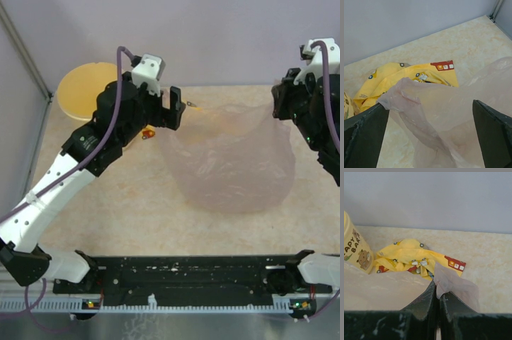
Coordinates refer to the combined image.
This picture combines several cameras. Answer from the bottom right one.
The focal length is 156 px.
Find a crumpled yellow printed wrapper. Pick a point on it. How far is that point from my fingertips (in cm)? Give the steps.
Where the fingertips would meet: pixel (438, 280), depth ≈ 14.9 cm
Crumpled yellow printed wrapper: pixel (409, 258), depth ≈ 64.6 cm
Ahead = object depth - fingertip depth = 64.6 - 14.9 = 49.7 cm
Right of the fingertips ≈ -13.6 cm
Down from the fingertips ≈ -2.4 cm
Distance = sqrt(ahead^2 + right^2 + down^2) = sqrt(49.7^2 + (-13.6)^2 + (-2.4)^2) = 51.6 cm
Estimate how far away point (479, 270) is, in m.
0.643
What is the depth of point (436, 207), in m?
0.661
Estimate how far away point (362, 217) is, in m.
0.787
